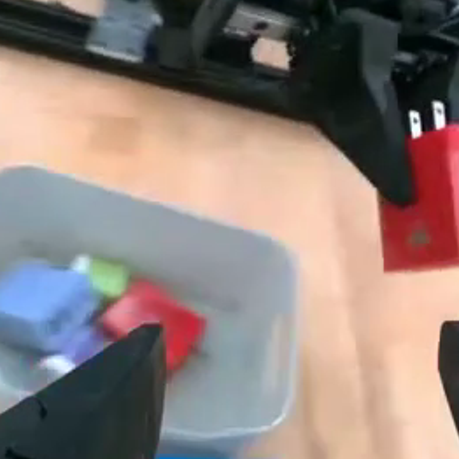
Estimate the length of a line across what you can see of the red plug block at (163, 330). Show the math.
Actual span: about 5.8 cm
Edge pixels: (118, 299), (193, 351)
Apparent span = sqrt((193 - 118)^2 + (351 - 299)^2) = 91 px
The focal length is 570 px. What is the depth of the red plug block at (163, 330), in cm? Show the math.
Distance from the camera = focal length * actual span / apparent span = 570 * 5.8 / 91 = 36.3 cm
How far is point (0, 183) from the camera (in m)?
0.330
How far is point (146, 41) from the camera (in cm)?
59.6
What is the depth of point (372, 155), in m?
0.247
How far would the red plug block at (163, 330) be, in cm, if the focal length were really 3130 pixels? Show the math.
Distance from the camera = focal length * actual span / apparent span = 3130 * 5.8 / 91 = 199.5 cm
